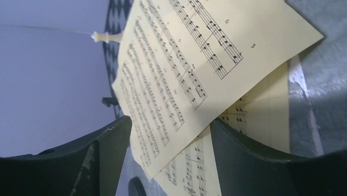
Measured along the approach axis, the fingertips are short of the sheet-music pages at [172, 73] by 2.3 inches.
